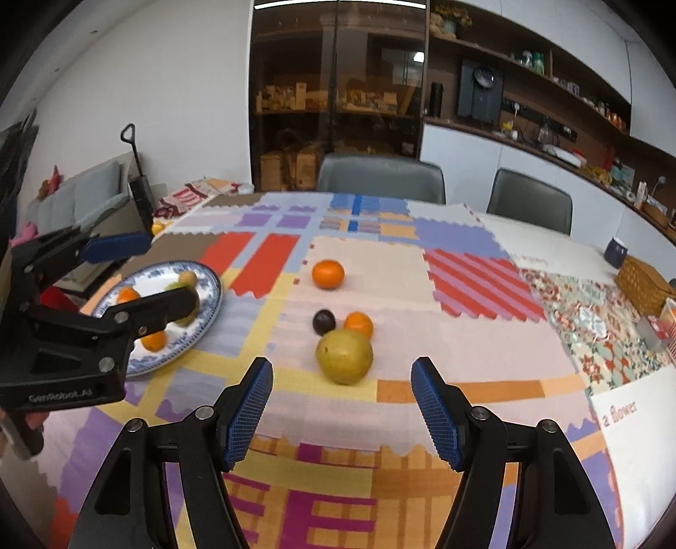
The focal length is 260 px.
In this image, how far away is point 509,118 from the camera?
3.540ft

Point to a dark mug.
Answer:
[615, 251]

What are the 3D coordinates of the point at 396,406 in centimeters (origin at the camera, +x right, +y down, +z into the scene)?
(4.7, 10.1, 20.9)

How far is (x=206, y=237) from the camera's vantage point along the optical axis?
446 millimetres

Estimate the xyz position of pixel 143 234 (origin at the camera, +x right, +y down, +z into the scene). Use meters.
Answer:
(-0.145, -0.042, 0.146)

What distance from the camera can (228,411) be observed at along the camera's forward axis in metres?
0.075

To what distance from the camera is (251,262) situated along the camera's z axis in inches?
14.84

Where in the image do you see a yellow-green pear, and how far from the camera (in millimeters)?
(344, 357), 203 millimeters

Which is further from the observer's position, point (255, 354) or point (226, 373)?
point (255, 354)

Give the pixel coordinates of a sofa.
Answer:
(76, 206)

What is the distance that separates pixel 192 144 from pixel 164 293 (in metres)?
1.852

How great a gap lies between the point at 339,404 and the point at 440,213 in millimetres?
538

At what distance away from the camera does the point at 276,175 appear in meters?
1.279

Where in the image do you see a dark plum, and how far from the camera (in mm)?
[324,321], 262 mm

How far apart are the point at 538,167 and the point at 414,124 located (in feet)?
2.180

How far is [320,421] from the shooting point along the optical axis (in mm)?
196

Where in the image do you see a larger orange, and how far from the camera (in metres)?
(328, 274), 0.315 metres

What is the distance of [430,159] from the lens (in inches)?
39.43

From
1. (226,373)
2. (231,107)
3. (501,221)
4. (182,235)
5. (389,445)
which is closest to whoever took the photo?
(389,445)

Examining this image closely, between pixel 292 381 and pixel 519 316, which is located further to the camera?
pixel 519 316

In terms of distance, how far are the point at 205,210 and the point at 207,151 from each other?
124.7cm

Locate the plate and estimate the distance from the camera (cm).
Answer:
(211, 295), 29.5 cm

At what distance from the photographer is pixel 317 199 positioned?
0.616 m
